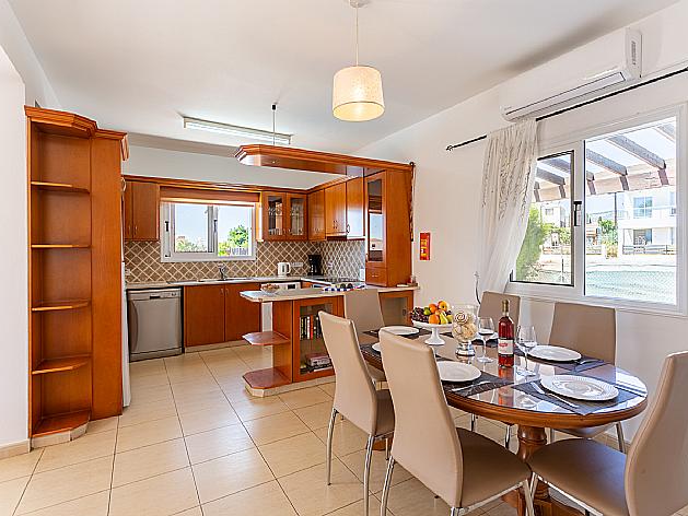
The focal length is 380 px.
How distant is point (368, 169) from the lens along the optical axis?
4.46 meters

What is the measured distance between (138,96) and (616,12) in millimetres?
3880

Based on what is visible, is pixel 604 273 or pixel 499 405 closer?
pixel 499 405

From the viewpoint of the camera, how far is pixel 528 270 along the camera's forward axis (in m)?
3.33

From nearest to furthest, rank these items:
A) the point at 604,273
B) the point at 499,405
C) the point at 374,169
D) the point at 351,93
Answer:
the point at 499,405 → the point at 351,93 → the point at 604,273 → the point at 374,169

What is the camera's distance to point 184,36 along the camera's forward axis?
264 centimetres

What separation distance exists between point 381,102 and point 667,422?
1928mm

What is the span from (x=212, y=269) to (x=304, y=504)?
4242 mm

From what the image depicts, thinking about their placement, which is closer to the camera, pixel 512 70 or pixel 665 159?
pixel 665 159

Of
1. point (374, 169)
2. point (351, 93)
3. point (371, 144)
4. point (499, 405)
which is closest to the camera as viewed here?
point (499, 405)

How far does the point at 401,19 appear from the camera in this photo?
2440 millimetres

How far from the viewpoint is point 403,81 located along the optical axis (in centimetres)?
336

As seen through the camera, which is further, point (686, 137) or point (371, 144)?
point (371, 144)

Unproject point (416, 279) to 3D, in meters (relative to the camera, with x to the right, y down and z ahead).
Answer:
(0.86, 0.25, 4.50)

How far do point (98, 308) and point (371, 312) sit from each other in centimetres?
218

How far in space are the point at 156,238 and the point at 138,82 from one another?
2.28 meters

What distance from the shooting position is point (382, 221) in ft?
14.8

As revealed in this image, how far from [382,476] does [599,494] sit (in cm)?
124

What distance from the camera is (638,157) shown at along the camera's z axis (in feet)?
8.42

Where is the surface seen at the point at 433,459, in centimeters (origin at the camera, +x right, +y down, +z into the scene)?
(36, 80, 151)

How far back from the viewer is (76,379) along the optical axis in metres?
3.05

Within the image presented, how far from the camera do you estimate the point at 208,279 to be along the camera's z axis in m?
5.66

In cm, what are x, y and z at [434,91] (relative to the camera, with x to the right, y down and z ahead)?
(85, -156, 356)
